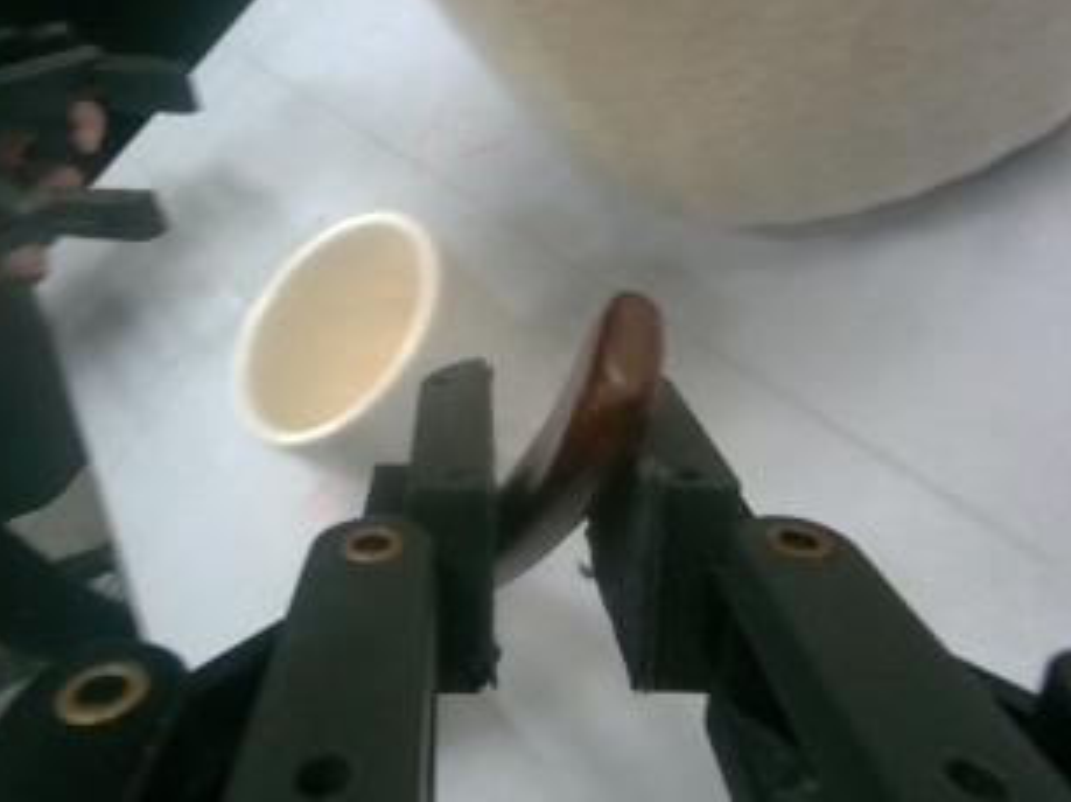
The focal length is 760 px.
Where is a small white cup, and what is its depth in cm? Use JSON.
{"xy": [372, 313], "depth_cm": 21.7}
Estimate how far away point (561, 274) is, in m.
0.242
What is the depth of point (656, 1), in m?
0.129
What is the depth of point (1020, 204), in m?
0.171
